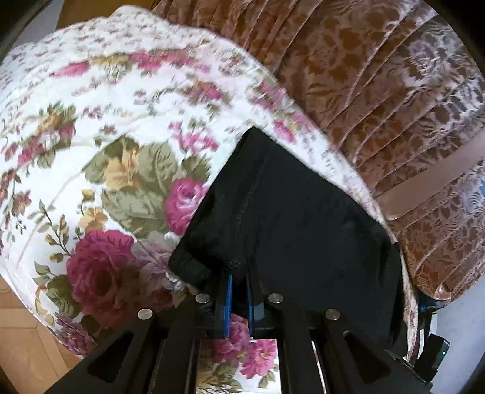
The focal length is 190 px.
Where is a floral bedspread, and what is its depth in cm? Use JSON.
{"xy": [123, 112], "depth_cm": 14.1}
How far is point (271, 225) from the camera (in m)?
0.171
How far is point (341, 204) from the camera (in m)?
0.244
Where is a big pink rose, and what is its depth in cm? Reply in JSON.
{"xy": [185, 195], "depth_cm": 15.1}
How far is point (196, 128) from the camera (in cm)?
19.8
